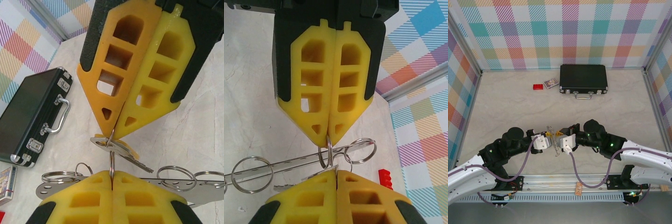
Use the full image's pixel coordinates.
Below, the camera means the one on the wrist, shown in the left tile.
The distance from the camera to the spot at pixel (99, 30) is 7.6 centimetres.
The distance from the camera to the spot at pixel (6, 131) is 51.1 centimetres.
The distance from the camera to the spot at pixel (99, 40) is 7.7 centimetres.
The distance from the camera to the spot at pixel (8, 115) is 55.8 centimetres.
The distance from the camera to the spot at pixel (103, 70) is 8.2 centimetres.
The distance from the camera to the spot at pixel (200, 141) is 28.8 centimetres.
